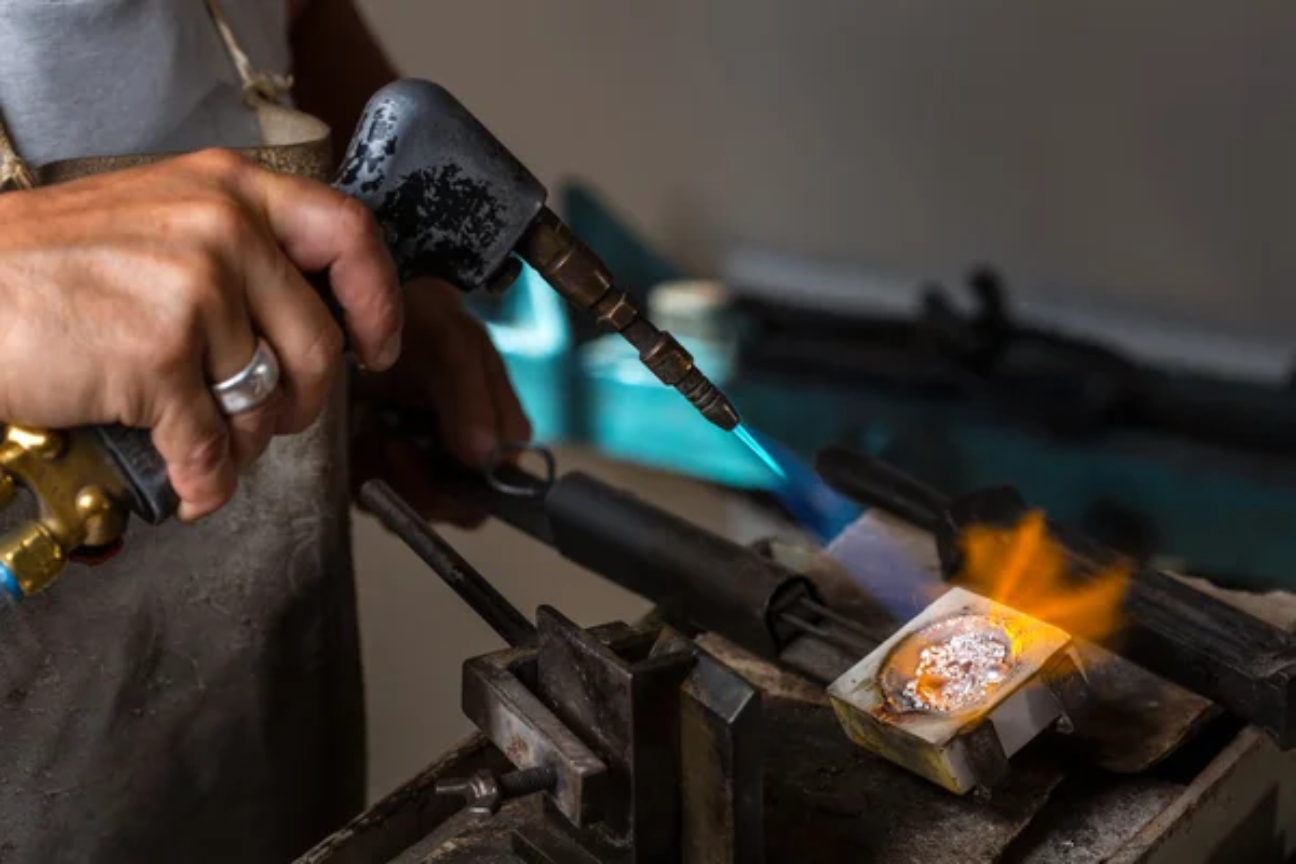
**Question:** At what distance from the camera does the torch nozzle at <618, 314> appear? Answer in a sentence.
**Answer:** Relative to the camera, the torch nozzle at <618, 314> sits at a depth of 74.4 centimetres.

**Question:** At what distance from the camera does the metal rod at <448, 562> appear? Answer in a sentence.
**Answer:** Relative to the camera, the metal rod at <448, 562> sits at a depth of 80.4 centimetres.

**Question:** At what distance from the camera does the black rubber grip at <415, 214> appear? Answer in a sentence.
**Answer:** Relative to the camera, the black rubber grip at <415, 214> sits at a depth of 74.0 centimetres.

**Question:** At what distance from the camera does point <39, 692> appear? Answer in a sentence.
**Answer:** Relative to the camera, point <39, 692> sits at a depth of 77.3 centimetres.

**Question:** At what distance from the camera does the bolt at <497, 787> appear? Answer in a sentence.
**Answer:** Relative to the camera, the bolt at <497, 787> sits at a depth of 68.0 centimetres.

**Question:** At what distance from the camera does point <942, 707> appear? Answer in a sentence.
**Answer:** Relative to the camera, point <942, 707> sits at a depth of 72.5 centimetres.

